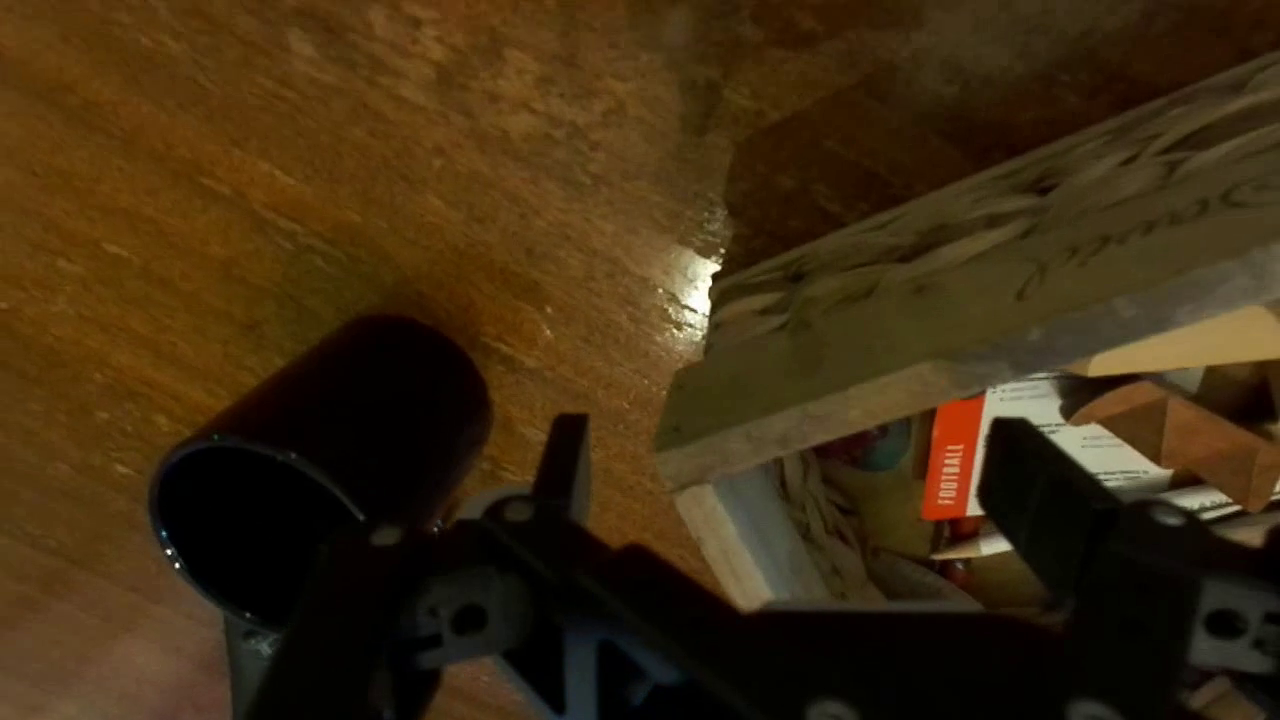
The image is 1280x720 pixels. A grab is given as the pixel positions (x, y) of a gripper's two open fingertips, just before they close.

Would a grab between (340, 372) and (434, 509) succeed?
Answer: No

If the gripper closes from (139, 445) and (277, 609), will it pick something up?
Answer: No

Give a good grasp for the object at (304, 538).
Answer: [[207, 383], [344, 582]]

